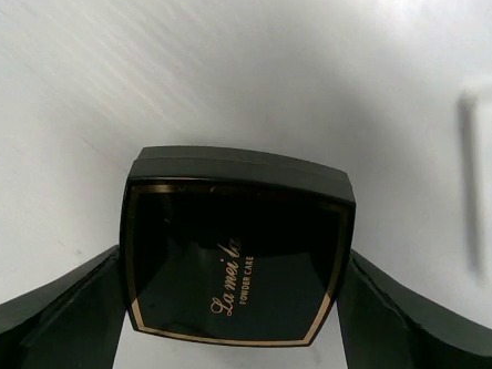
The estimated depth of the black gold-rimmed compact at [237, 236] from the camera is 12.0 centimetres.
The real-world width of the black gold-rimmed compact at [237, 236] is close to 6.5 centimetres.
